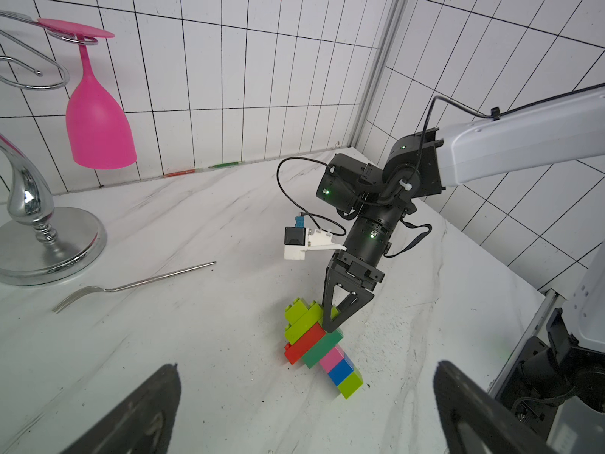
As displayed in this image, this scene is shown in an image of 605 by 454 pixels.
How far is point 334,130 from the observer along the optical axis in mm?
913

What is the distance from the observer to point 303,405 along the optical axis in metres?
0.340

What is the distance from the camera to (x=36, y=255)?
376 mm

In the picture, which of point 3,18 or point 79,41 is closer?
point 79,41

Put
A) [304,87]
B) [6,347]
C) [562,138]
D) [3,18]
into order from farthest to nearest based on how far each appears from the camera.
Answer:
[304,87], [3,18], [6,347], [562,138]

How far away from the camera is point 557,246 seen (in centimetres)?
61.5

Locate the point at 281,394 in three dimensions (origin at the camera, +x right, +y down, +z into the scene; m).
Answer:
(-0.029, 0.211, 0.343)

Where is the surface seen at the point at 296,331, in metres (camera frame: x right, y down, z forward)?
(-0.008, 0.137, 0.355)

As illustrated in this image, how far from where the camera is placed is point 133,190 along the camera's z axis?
0.530m

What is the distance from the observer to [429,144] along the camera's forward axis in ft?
0.917

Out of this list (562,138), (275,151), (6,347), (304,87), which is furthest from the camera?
(275,151)

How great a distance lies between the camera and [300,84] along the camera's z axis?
71.4 cm

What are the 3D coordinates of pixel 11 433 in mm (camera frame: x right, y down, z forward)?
(-304, 201, 261)

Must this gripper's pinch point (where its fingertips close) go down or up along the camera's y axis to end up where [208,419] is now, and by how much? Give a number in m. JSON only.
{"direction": "down", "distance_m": 0.168}

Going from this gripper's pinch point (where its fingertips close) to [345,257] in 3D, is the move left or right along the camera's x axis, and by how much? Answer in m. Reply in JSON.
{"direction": "right", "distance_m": 0.055}

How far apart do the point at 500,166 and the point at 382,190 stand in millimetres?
120

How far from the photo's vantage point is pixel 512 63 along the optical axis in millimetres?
590

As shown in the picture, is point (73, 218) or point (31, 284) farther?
point (73, 218)

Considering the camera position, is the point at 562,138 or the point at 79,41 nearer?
the point at 562,138

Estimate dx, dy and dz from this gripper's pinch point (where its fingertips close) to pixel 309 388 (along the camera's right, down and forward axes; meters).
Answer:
(0.010, 0.161, 0.260)

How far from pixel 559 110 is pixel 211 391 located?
1.534ft

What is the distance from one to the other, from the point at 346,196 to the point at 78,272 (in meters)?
0.423

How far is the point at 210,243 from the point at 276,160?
1.125ft

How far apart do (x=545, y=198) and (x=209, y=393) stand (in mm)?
798

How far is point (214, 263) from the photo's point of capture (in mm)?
457

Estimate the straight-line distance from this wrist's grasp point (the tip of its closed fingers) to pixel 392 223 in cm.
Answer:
28.2

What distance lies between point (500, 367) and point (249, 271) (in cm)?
47.1
